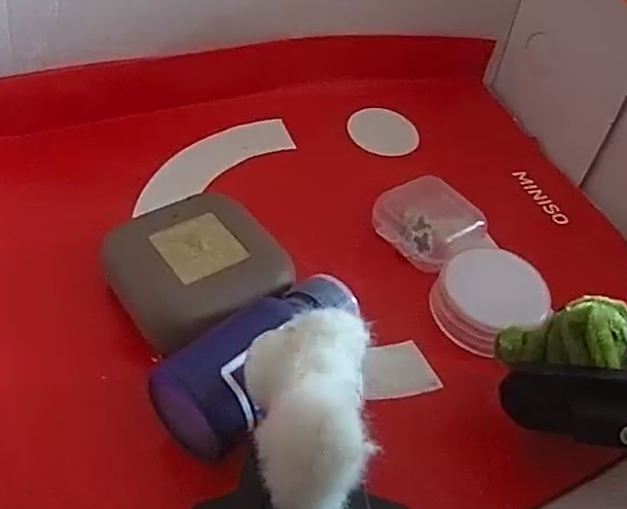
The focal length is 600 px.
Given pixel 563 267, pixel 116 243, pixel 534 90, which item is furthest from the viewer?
pixel 534 90

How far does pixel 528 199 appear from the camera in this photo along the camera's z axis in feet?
0.828

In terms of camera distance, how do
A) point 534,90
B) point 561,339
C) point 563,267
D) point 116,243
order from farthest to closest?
1. point 534,90
2. point 563,267
3. point 116,243
4. point 561,339

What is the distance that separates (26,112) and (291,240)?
0.401 feet

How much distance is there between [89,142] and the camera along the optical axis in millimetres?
229

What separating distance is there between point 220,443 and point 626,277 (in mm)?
177

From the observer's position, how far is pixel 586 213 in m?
0.251

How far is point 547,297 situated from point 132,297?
0.135 metres

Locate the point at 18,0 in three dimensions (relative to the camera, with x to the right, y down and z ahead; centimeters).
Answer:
(-11.0, -9.8, 19.1)

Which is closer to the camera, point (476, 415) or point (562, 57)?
point (476, 415)

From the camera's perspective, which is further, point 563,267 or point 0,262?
point 563,267

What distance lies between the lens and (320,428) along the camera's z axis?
3.60 inches

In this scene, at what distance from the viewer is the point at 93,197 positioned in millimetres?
208

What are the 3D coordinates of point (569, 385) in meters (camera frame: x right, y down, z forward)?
(0.057, 0.028, 0.122)

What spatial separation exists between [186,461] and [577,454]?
4.47 inches

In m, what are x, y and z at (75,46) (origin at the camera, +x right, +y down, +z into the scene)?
(-0.094, -0.084, 0.215)

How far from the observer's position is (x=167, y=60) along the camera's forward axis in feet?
0.775

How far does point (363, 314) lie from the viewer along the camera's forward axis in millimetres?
191

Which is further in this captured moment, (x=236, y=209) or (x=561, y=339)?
(x=236, y=209)

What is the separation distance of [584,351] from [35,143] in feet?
0.696

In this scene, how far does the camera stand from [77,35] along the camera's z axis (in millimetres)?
213

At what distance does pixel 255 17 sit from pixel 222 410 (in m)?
0.177

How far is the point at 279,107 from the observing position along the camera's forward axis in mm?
264
